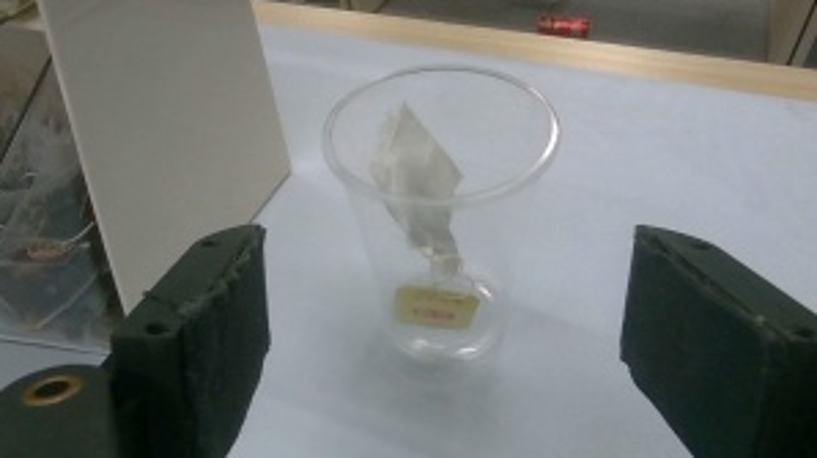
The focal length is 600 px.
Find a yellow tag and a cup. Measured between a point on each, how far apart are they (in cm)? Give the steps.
Yellow tag: at (429, 308), depth ≈ 20.4 cm
Cup: at (442, 133), depth ≈ 20.8 cm
Offset in the image plane ≈ 6.1 cm
Depth offset = 20.8 - 20.4 = 0.4 cm
Straight-line distance = √(offset in the image plane² + depth offset²) = √(6.1² + 0.4²) = 6.1 cm
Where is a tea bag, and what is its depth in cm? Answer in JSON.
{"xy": [415, 171], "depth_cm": 20.8}
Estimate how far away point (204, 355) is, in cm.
7.4
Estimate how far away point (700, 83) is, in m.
0.377
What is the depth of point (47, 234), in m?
0.203
